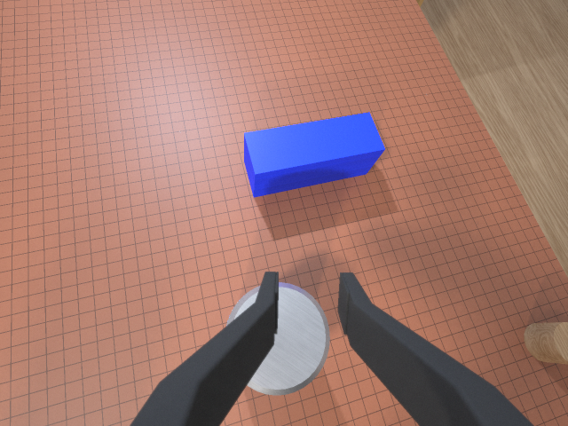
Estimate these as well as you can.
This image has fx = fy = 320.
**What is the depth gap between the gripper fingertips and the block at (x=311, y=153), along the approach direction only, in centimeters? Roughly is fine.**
About 22cm

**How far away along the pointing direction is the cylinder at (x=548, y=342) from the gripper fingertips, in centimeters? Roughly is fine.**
About 16cm

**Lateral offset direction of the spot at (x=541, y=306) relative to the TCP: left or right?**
Right

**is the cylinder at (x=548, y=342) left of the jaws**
No

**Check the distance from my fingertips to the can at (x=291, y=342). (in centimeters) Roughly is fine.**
About 10cm

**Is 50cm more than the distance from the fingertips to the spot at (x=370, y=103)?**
Yes

